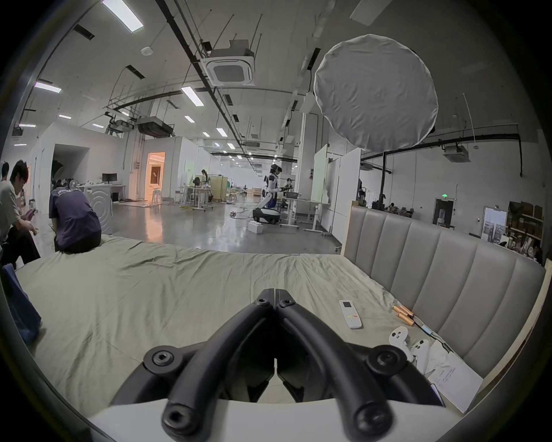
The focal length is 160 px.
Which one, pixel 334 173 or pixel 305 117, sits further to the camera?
pixel 305 117

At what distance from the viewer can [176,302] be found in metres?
0.445

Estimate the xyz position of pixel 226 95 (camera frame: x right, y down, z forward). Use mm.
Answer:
(-2067, -5166, 5241)

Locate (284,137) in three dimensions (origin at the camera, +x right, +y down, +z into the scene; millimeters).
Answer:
(372, -3791, 6740)

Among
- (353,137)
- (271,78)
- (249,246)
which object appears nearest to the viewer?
(353,137)

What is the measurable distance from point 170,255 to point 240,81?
3716mm

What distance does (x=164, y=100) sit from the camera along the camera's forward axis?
439.6 cm

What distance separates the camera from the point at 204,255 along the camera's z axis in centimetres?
85.9

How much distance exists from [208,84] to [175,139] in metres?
3.660

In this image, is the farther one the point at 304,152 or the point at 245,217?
the point at 304,152

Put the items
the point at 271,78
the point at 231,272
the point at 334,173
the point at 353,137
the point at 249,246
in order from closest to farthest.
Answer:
1. the point at 231,272
2. the point at 353,137
3. the point at 249,246
4. the point at 334,173
5. the point at 271,78

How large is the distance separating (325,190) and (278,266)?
3.227m

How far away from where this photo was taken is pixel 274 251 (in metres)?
2.426

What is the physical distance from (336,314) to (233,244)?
2.299 meters

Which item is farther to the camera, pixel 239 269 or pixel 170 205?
pixel 170 205

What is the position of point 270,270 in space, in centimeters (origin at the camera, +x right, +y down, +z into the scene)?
(-3.0, 24.5, 78.3)

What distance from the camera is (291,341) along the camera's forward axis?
7.1 cm

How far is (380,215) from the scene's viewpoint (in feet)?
2.366

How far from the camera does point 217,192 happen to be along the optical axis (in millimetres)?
6723

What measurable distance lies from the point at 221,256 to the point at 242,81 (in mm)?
3703

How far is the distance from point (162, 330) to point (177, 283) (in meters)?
0.260

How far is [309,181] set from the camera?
221.95 inches

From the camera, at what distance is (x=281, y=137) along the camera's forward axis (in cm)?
702.7
